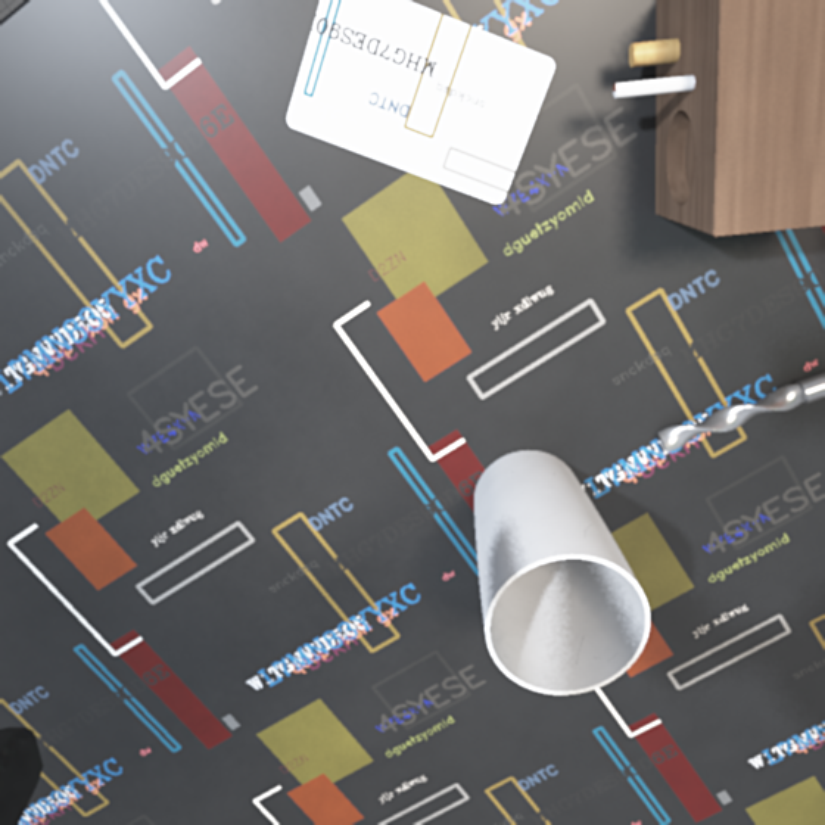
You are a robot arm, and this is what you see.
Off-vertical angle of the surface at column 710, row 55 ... 0 deg
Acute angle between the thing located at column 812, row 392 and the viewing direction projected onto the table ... 70 deg
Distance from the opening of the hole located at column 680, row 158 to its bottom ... 0.7 cm
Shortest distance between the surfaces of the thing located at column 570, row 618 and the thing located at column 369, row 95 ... 10.3 cm
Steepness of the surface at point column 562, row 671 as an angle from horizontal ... 89 deg
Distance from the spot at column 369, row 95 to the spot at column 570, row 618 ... 20.8 cm
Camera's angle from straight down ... 20 deg
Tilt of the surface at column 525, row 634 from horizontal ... 88 deg
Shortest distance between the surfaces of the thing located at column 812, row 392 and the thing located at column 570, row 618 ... 3.8 cm
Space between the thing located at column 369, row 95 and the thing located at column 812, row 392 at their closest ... 11.6 cm
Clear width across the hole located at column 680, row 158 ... 3.1 cm
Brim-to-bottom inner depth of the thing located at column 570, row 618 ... 9.0 cm
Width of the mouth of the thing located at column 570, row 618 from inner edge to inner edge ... 5.1 cm
